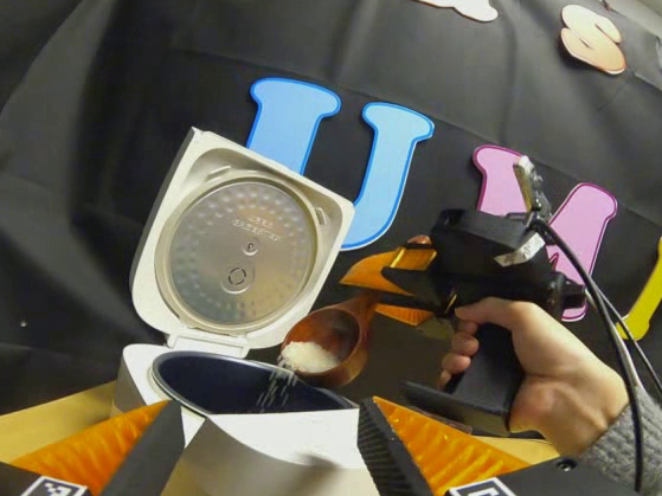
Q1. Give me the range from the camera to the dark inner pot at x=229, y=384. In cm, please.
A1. 39.1 centimetres

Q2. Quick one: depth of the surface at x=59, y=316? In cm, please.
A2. 59.7 centimetres

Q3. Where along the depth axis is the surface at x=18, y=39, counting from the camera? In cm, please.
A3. 45.4 centimetres

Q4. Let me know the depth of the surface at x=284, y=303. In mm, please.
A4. 479 millimetres

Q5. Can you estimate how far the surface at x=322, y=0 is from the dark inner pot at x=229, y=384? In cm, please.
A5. 82.0 centimetres

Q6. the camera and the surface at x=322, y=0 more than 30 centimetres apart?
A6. yes

